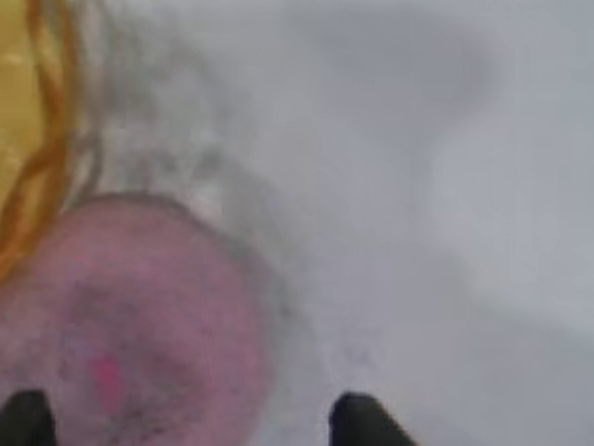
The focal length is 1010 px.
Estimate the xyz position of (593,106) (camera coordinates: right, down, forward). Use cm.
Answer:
(6.7, -2.7, 24.0)

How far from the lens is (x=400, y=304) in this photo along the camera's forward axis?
0.782 feet

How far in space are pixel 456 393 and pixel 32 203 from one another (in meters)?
0.107

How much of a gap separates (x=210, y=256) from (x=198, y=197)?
3.0 centimetres

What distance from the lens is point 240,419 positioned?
20.1 centimetres

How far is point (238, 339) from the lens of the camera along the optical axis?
0.204 meters

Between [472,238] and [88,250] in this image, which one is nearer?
[88,250]

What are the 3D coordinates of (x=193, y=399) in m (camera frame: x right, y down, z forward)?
(-0.020, 0.033, 0.192)

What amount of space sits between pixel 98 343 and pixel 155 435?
20mm

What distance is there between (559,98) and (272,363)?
0.294 ft

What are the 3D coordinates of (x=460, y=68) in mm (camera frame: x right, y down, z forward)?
(37, -36, 238)

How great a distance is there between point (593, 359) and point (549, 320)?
0.013 meters

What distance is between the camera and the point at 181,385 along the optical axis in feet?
0.625

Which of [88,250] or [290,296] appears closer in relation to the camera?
[88,250]

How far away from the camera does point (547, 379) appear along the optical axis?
0.241m

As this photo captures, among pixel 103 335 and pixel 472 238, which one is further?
pixel 472 238

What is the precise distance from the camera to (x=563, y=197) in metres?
0.240

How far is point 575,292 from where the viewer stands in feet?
0.790

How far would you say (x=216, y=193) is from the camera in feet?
0.774

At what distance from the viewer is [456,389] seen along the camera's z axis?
0.240 metres

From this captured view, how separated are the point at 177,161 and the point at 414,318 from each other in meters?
0.066
